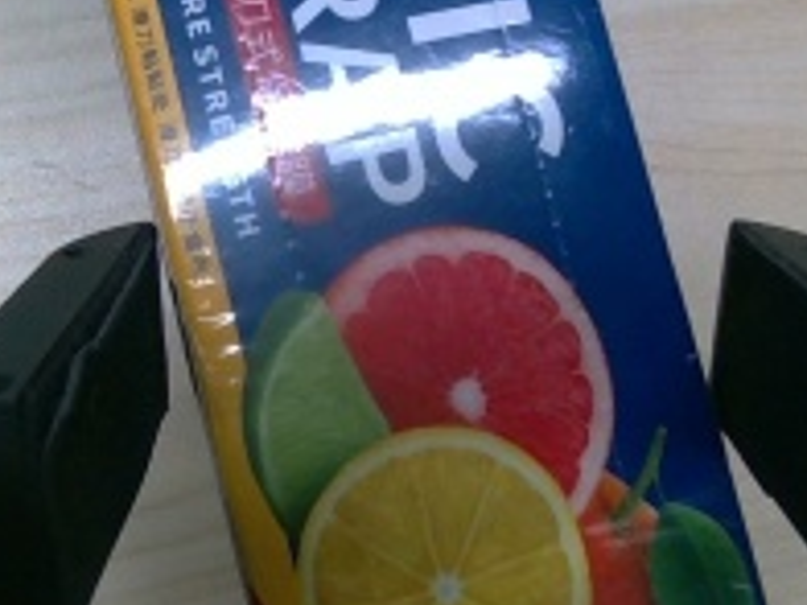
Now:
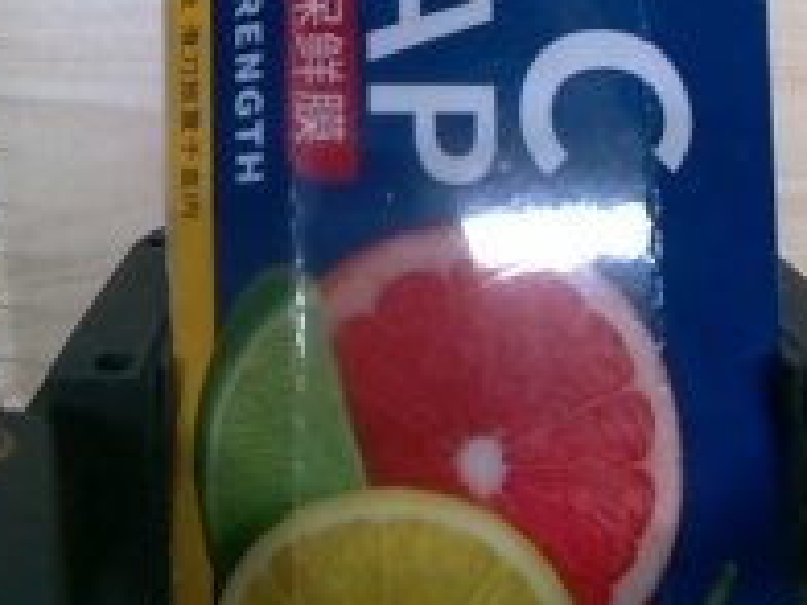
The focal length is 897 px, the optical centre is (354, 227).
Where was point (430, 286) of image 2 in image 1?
moved
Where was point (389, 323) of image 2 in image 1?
moved
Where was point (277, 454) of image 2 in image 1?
moved
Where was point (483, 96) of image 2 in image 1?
moved
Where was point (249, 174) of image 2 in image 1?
moved
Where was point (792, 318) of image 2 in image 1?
on the gripper
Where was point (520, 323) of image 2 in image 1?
moved
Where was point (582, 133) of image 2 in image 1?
moved
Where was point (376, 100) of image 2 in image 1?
moved
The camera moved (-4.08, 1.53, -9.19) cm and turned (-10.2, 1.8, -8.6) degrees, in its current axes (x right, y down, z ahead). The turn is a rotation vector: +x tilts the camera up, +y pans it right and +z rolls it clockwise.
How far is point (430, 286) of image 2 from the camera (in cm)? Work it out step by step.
Same point in image 1: it moved, so can't triangulate
Depth ≈ 7.3 cm
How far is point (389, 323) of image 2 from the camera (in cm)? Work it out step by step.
Same point in image 1: it moved, so can't triangulate
Depth ≈ 7.3 cm
